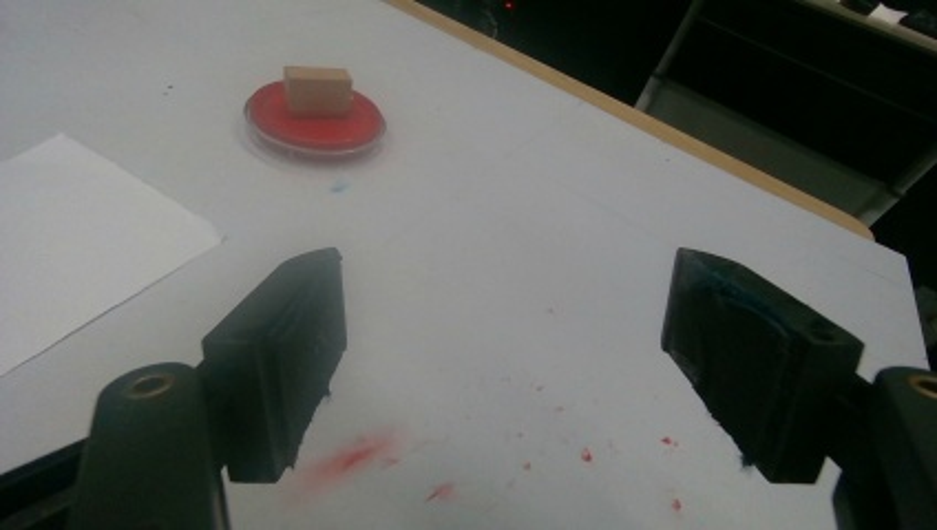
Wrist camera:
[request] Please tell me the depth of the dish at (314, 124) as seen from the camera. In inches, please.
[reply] 10.7 in.
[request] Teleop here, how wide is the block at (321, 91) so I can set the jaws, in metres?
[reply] 0.036 m.
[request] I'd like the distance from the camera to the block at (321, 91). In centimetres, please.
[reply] 26.6 cm.
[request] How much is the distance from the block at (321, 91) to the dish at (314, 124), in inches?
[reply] 0.7 in.
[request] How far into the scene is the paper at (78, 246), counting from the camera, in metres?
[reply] 0.192 m.
